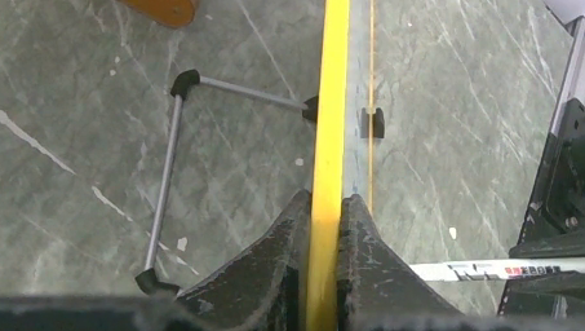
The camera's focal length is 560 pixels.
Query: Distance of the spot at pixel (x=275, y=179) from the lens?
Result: 40.6 cm
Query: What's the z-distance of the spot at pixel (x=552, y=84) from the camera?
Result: 66.1 cm
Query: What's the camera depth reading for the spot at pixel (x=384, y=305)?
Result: 7.7 cm
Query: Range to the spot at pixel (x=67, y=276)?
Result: 31.9 cm
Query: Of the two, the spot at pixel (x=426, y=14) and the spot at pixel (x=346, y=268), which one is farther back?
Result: The spot at pixel (x=426, y=14)
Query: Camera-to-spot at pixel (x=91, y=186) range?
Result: 34.1 cm
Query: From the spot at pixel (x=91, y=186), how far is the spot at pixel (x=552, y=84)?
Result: 55.7 cm
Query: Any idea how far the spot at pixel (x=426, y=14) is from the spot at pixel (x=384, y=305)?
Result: 54.6 cm
